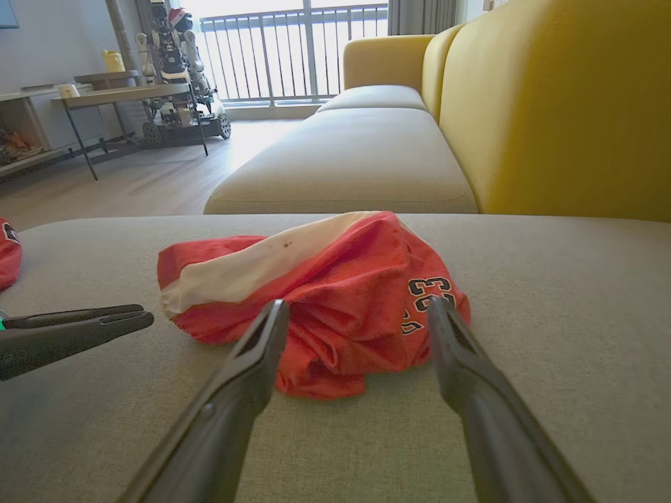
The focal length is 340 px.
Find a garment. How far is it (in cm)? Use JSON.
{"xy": [323, 293], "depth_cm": 20.0}
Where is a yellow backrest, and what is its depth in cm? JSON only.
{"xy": [588, 98], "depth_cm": 50.7}
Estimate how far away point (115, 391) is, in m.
0.239
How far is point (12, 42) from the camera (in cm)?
218.6
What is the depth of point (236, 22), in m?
3.561
